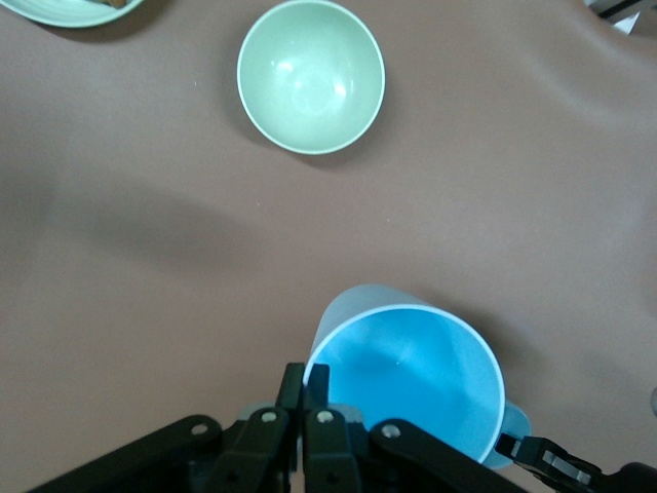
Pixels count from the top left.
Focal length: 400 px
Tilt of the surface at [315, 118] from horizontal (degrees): 18
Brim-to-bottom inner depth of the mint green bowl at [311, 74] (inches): 1.6
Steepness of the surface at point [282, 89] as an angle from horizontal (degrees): 13
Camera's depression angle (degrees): 79
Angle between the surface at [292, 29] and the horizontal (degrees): 51
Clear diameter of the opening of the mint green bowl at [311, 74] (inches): 5.0
